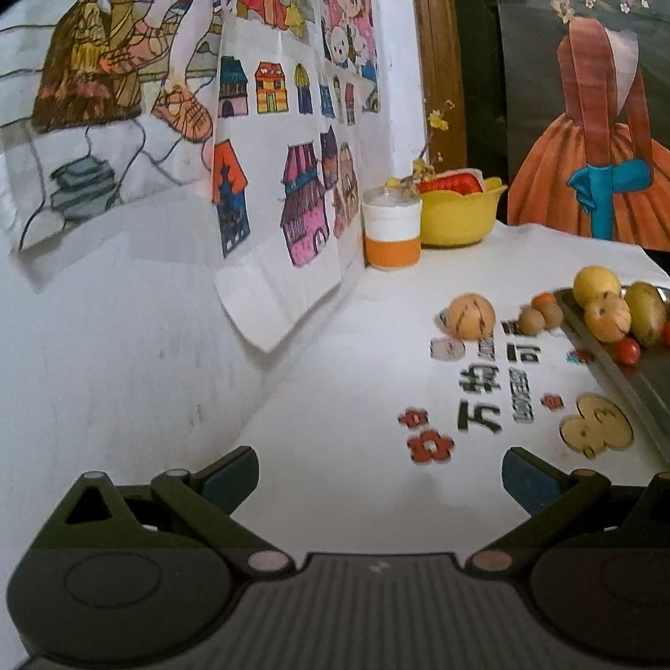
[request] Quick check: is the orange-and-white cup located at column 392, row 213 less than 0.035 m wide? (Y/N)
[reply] N
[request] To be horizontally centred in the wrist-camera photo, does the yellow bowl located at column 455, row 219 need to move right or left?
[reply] left
